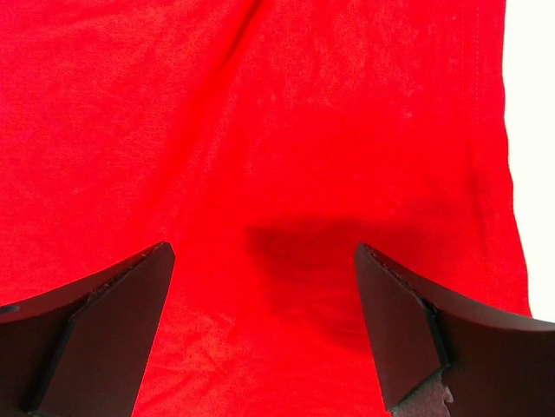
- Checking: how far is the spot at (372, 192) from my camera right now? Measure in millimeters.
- Its depth is about 184 mm.
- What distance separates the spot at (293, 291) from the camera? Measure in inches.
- It's roughly 8.5 in from the lens.
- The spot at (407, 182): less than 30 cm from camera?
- Yes.
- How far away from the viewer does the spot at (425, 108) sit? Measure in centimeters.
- Maybe 16.7 cm.
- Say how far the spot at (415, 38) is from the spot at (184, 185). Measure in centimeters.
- The distance is about 14.7 cm.
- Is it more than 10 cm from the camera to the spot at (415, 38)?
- Yes.
